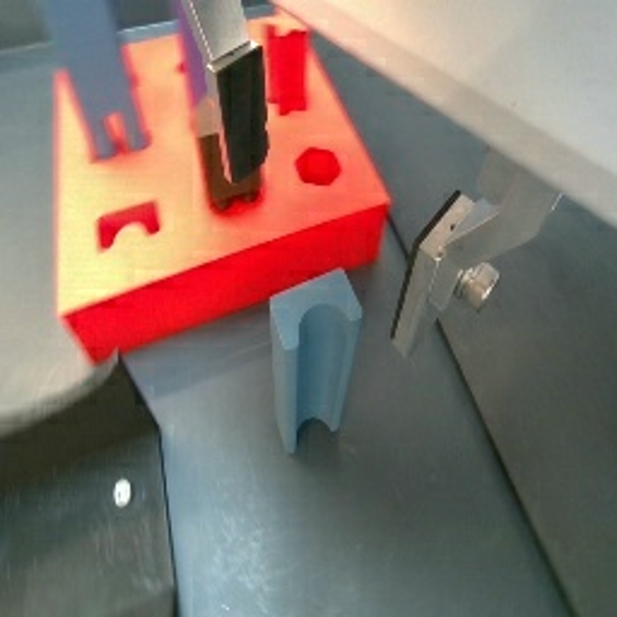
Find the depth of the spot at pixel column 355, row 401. 0.261 meters
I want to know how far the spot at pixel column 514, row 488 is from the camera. 0.235 meters
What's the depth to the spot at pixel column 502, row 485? 0.237 meters
